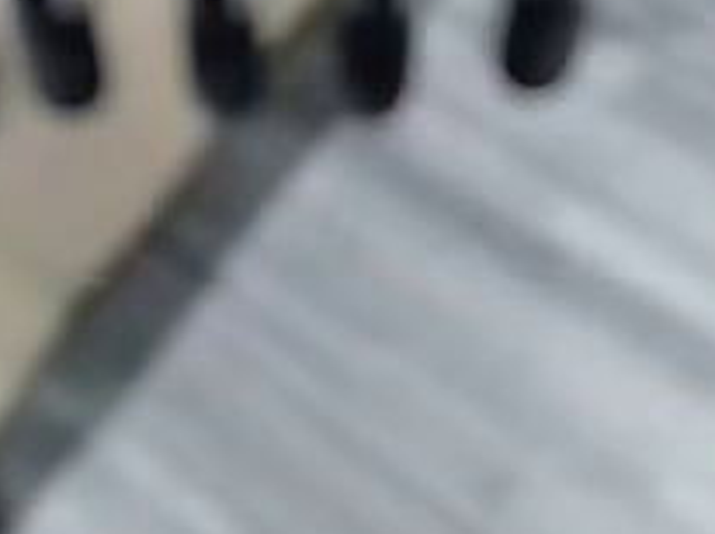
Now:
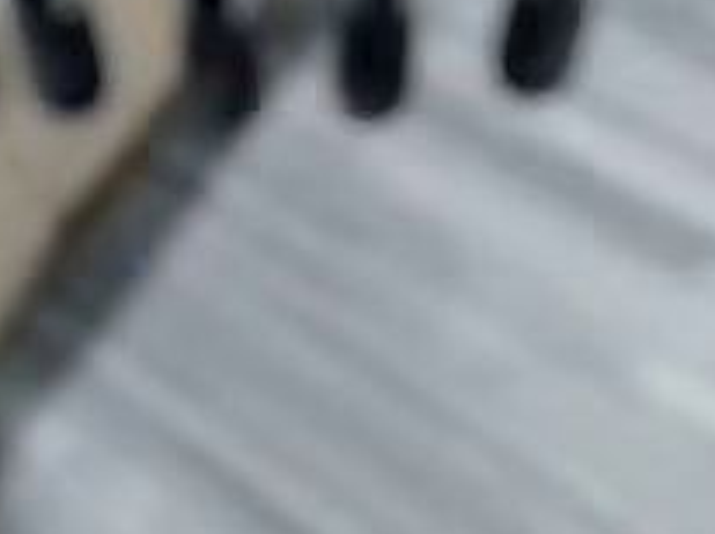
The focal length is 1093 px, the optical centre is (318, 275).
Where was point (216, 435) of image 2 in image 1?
[226, 533]
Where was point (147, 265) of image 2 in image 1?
[162, 352]
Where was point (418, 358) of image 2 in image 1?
[434, 464]
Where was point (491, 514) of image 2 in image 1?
out of view
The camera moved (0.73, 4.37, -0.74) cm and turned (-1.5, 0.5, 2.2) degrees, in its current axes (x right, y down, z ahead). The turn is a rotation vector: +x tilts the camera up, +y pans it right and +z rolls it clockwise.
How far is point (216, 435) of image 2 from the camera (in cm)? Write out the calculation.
Same point in image 1: (226, 533)
Lens distortion: small
With the camera's turn undone = (226, 533) rotated by (1.5, -0.5, -2.2) degrees = (226, 507)
Disparity in y = 507 - 435 = 72 px
Pixels from centre = 507 - 275 = 232 px
Depth = (focal length × move down - pixels from centre × move ahead) / disparity = (1093 × 4.37 - 232 × (-0.74)) / 72 = (4776.41 - (-171.68)) / 72 = 4948.09 / 72 = 68.7 cm
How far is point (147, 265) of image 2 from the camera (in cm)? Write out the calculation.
Same point in image 1: (162, 352)
Lens distortion: small
With the camera's turn undone = (162, 352) rotated by (1.5, -0.5, -2.2) degrees = (155, 329)
Disparity in y = 329 - 265 = 64 px
Pixels from centre = 329 - 275 = 54 px
Depth = (focal length × move down - pixels from centre × move ahead) / disparity = (1093 × 4.37 - 54 × (-0.74)) / 64 = (4776.41 - (-39.96)) / 64 = 4816.37 / 64 = 75.3 cm
